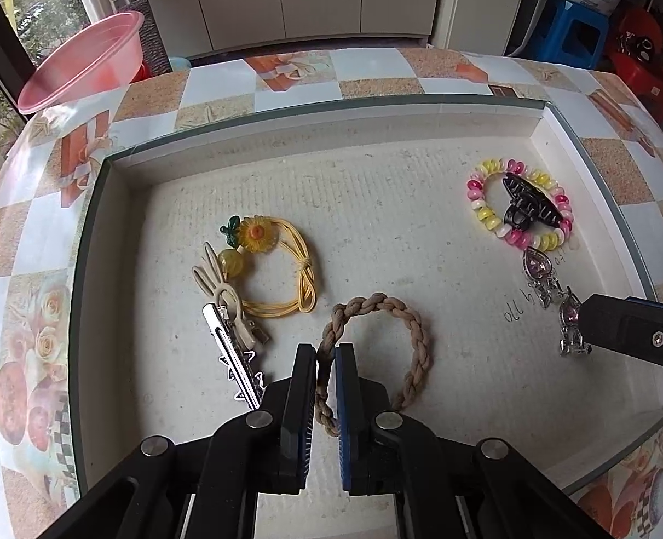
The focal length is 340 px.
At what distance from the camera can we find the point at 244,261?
14.8cm

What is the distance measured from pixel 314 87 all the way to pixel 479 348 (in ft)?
0.61

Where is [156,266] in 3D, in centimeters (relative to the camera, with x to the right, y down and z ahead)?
(-8.4, -0.1, 14.7)

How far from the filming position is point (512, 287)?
14.1 centimetres

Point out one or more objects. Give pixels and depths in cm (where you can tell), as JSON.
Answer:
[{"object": "pink-and-yellow coil bracelet", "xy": [483, 213]}, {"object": "pink heart earring", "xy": [570, 326]}, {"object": "shallow white tray", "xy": [127, 244], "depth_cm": 15.3}, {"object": "yellow sunflower hair tie", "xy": [286, 271]}, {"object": "silver hair clip", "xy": [236, 353], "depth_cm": 12.9}, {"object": "pink basin", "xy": [83, 63], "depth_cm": 66.2}]

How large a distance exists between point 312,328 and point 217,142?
10.4cm

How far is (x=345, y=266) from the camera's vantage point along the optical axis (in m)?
0.15

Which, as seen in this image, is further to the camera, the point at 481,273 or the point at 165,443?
the point at 481,273

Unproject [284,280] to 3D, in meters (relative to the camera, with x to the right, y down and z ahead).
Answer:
(-0.020, 0.005, 0.145)

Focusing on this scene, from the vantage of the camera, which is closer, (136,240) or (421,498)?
(421,498)

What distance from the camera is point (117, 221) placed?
0.15 meters

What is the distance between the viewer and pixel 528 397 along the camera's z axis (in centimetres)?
12.4

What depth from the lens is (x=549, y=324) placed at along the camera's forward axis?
0.13m

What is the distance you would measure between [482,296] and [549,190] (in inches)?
3.21

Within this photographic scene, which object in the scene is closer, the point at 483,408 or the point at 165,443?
the point at 165,443

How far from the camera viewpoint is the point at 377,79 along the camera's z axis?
205 mm

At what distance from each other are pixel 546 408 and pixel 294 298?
0.13m

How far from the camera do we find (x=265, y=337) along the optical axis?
13.6cm
